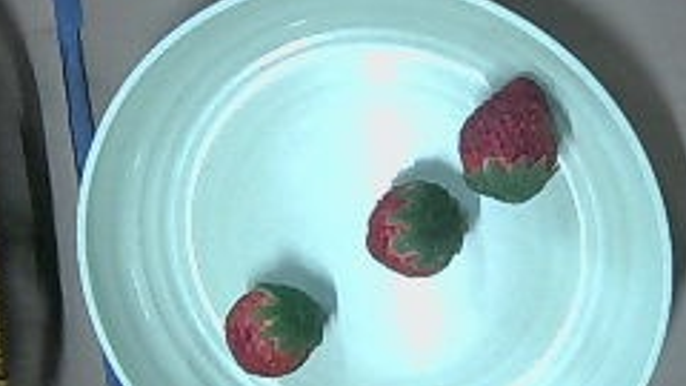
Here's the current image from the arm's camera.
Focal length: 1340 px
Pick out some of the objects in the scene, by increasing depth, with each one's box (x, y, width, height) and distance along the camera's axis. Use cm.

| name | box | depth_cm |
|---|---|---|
| red strawberry | [457, 77, 103, 126] | 40.5 |
| red strawberry | [366, 180, 100, 97] | 42.1 |
| red strawberry | [223, 283, 103, 94] | 44.1 |

